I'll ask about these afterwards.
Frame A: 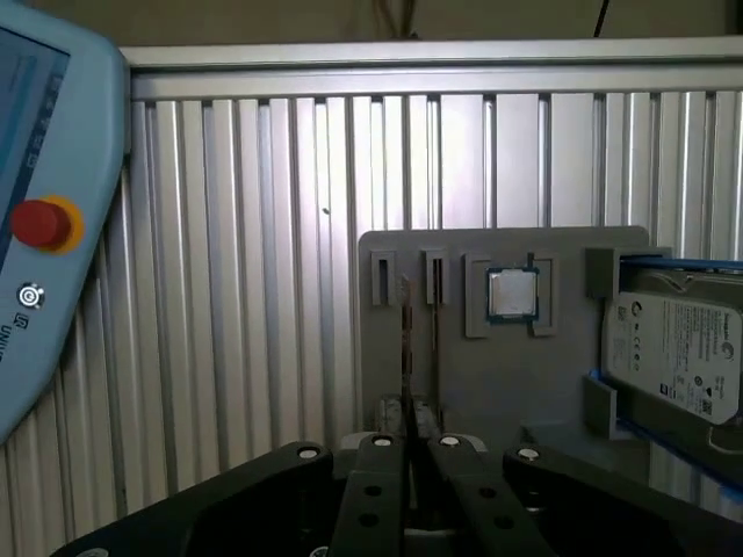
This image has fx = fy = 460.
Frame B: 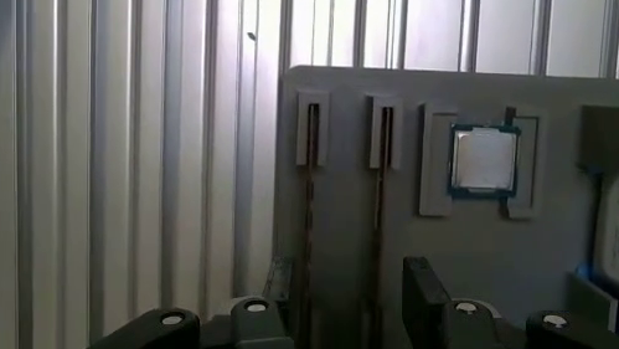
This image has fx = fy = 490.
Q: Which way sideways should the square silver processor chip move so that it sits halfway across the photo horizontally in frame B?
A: Left.
